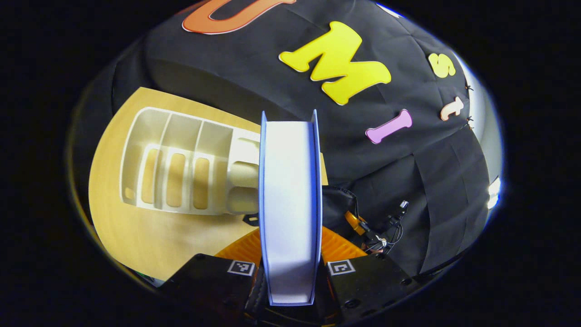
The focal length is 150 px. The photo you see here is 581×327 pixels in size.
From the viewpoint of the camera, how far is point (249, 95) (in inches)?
18.30

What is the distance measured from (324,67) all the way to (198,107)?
51.2 centimetres

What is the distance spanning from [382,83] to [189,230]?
2.837 ft

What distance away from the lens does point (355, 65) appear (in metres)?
0.33

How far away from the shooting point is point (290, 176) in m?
0.10

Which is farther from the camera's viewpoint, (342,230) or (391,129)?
(391,129)

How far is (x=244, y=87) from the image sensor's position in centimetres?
42.3

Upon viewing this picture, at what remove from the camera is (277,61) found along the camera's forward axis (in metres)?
0.33

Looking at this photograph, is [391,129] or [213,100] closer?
[213,100]

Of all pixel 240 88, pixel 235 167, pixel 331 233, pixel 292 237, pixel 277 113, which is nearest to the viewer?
pixel 292 237

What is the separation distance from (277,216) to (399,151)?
1.05 m

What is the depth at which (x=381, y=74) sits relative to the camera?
0.34m

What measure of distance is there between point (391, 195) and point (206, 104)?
4.155 feet

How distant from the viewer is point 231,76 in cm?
36.7

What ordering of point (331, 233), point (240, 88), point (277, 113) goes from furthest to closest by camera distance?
point (277, 113) > point (240, 88) > point (331, 233)

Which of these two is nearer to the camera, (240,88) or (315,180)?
(315,180)

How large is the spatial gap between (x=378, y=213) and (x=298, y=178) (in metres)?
1.22

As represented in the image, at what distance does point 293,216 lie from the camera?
9.3 centimetres

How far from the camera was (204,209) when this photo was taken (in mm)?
364

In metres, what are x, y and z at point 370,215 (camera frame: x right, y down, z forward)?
(0.676, 0.479, 1.011)

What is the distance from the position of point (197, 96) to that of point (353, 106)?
0.65m

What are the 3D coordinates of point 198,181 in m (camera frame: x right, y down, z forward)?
(-0.288, 0.058, 0.381)

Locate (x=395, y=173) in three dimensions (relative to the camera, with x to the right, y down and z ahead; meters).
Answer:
(0.739, 0.070, 0.820)
